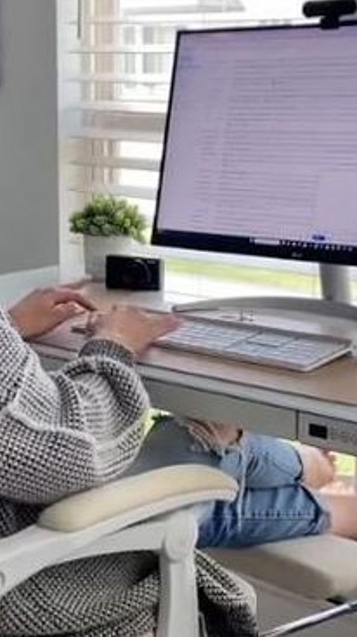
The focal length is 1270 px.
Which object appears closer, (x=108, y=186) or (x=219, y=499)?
(x=219, y=499)

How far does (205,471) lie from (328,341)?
365 mm

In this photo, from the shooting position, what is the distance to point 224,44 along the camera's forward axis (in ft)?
6.55

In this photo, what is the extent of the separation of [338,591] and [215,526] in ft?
0.64

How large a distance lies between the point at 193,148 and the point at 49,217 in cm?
73

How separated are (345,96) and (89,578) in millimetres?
807

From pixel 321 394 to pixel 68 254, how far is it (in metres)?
1.28

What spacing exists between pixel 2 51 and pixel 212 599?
1.57m

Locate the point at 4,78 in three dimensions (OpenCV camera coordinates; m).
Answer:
(-0.37, -0.51, 2.71)

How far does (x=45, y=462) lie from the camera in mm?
1301

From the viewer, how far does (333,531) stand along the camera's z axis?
6.61 feet

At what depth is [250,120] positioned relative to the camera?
1945mm

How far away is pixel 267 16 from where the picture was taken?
240 cm

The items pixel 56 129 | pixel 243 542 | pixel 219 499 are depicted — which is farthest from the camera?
pixel 56 129

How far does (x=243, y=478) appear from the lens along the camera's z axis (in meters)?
1.83

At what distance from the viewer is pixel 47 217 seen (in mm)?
2685

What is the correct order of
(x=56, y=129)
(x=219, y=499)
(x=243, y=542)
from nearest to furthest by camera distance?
(x=219, y=499) < (x=243, y=542) < (x=56, y=129)

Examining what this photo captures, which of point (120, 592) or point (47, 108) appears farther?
point (47, 108)

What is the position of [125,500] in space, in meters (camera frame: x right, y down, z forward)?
(-0.06, 0.19, 1.33)

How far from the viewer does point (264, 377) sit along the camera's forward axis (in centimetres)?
156

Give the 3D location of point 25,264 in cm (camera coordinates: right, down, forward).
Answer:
(-33, -12, 274)

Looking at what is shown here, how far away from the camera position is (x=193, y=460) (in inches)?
72.7

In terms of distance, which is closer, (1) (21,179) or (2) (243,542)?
(2) (243,542)
